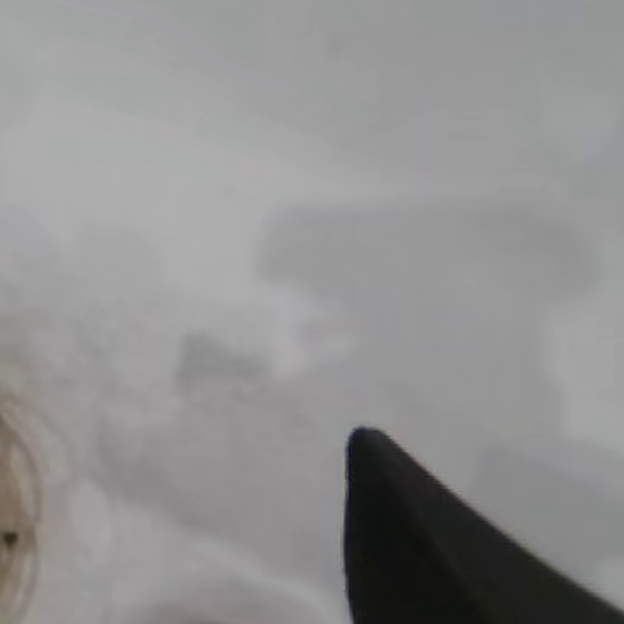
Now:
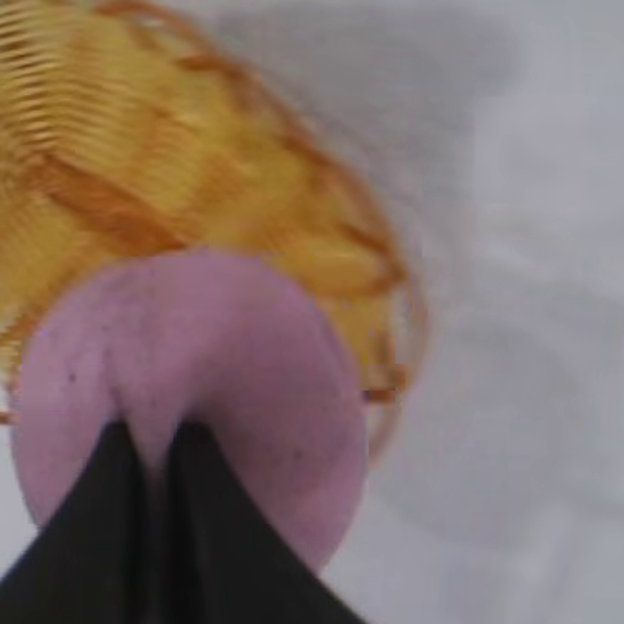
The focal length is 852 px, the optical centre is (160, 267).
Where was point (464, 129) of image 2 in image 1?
[46, 324]
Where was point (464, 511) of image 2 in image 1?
out of view
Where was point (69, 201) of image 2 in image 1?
out of view
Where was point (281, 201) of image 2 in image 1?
out of view
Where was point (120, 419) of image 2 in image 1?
moved
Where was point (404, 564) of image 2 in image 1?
out of view
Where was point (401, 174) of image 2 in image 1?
[10, 376]
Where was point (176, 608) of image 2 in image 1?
on the gripper
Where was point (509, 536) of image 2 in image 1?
out of view
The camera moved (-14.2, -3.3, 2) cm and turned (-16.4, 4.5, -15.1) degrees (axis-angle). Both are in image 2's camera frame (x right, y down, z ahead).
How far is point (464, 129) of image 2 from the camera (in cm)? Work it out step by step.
Same point in image 1: (46, 324)
Lens distortion: small
Without the rotation = (46, 324) rotated by (16.4, -4.5, 15.1) degrees = (-5, 36)
Disparity in x = -5 - 464 = -469 px
Pixels from centre = -5 - 160 = -165 px
Depth = (focal length · move right - pixels from centre · move ahead) / disparity = (852 · (-14.2) - (-165) · 2) / (-469) = (-12098.4 - (-330)) / (-469) = -11768.4 / (-469) = 25.1 cm
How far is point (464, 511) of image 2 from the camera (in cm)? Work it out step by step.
Same point in image 1: out of view, so can't triangulate
Depth by eye ≈ 26.5 cm
